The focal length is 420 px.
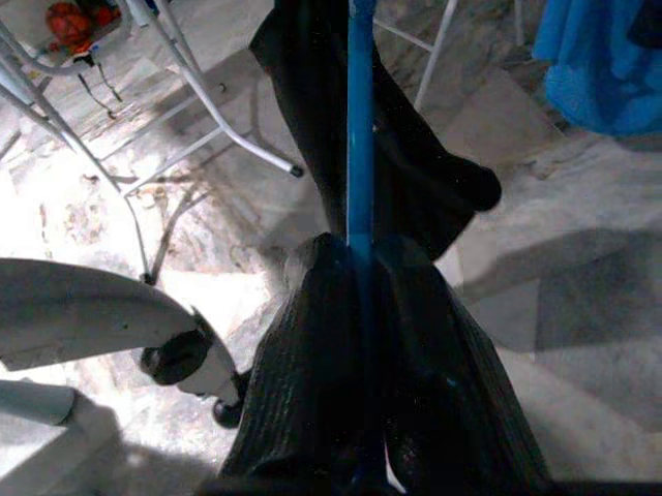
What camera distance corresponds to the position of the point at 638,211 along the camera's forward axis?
2.753 feet

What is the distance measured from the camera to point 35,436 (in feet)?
3.020

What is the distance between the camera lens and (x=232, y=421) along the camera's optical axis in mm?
780

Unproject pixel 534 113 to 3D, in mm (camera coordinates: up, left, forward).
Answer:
(320, -492, 1024)

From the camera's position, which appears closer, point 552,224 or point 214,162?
point 552,224

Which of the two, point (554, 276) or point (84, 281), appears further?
point (554, 276)

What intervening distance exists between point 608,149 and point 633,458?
62.4 cm

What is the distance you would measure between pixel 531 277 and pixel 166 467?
79.8 centimetres

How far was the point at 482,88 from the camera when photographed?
1.113 meters

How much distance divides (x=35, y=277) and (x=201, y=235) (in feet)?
2.431

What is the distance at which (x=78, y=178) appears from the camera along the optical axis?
1.339 m

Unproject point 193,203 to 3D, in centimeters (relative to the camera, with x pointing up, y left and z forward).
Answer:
(11.4, 38.6, 116.6)

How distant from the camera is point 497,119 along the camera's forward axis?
104.3cm

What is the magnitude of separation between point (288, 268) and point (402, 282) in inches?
0.97

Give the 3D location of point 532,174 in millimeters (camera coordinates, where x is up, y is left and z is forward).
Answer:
(156, -445, 937)

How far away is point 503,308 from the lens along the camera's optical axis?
2.632ft

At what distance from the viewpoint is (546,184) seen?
91.6 centimetres

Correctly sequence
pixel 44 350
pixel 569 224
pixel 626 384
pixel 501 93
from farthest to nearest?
pixel 501 93 > pixel 569 224 > pixel 626 384 > pixel 44 350

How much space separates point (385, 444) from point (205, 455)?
0.851 m

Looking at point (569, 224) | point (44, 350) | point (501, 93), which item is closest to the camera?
point (44, 350)

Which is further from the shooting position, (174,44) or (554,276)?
(174,44)

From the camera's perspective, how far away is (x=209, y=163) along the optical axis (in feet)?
4.054

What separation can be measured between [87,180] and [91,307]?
1.112 meters
